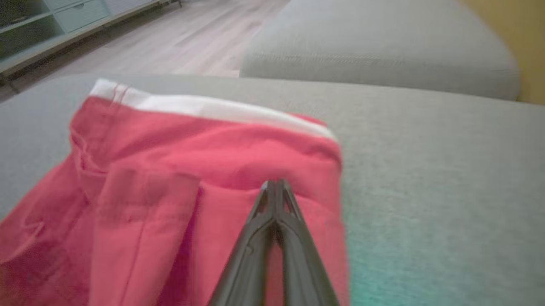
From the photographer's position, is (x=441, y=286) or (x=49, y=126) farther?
(x=49, y=126)

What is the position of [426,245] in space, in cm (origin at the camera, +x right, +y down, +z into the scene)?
(8.6, 4.3, 11.4)

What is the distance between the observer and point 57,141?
220 millimetres

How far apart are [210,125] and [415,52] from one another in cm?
43.0

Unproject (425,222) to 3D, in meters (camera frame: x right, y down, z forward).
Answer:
(0.091, 0.032, 0.123)

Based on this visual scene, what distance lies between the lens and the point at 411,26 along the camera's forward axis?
1.370ft

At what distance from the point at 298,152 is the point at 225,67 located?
128.7 centimetres

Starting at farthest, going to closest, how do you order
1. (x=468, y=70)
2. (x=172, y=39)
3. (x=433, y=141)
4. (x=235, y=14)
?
1. (x=235, y=14)
2. (x=172, y=39)
3. (x=468, y=70)
4. (x=433, y=141)

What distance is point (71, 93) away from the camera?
310mm

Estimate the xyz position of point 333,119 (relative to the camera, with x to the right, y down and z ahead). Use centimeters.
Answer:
(5.7, -4.7, 19.7)

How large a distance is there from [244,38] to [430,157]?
1.689m

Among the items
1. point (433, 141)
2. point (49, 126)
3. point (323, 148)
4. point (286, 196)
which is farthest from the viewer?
point (49, 126)

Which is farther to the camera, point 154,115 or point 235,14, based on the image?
point 235,14

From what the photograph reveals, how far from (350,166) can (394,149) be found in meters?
0.042

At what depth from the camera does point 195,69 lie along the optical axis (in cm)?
124.6

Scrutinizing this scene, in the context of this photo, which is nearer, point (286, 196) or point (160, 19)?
point (286, 196)

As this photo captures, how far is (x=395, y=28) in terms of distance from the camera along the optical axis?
41.4 centimetres

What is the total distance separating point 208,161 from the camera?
11.5 cm

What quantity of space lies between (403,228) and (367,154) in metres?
0.061

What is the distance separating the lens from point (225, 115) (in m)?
0.134

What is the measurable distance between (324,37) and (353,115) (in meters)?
0.324

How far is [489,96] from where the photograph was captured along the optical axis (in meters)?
0.359

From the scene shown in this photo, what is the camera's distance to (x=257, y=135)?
0.404 feet
